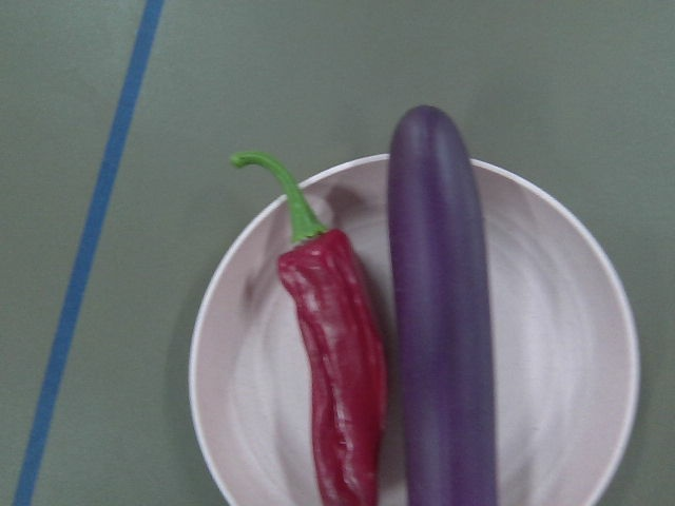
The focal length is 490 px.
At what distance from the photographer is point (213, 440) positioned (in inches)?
8.98

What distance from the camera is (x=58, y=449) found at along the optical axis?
26.4 centimetres

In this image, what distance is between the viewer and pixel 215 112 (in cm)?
26.5

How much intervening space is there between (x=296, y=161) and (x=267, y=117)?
2.9cm

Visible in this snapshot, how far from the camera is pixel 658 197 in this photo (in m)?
0.241

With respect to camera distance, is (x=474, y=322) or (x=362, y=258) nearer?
(x=474, y=322)

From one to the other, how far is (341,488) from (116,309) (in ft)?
0.491

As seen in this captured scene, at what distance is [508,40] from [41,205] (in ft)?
0.875

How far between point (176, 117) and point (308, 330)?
14.2 centimetres

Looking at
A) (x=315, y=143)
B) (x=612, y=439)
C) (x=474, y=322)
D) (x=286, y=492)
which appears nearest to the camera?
(x=474, y=322)

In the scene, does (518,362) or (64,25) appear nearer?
(518,362)

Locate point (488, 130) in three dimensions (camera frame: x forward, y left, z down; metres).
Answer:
(0.251, -0.077, -0.064)

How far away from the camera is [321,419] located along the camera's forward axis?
21.9 cm

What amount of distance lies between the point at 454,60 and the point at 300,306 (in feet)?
0.495

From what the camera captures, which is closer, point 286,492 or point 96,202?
point 286,492

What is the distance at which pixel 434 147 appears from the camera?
0.193 m

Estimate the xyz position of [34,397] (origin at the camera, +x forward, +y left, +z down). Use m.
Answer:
(0.267, 0.166, 0.078)

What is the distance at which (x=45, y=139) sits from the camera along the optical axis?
274 millimetres

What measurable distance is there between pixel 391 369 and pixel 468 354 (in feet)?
0.196

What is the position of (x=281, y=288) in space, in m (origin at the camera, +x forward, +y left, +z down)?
(0.249, 0.029, 0.017)

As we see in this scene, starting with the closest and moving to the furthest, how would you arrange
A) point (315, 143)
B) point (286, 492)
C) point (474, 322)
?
1. point (474, 322)
2. point (286, 492)
3. point (315, 143)

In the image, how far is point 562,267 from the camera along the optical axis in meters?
0.231

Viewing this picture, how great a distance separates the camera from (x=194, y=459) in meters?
0.257
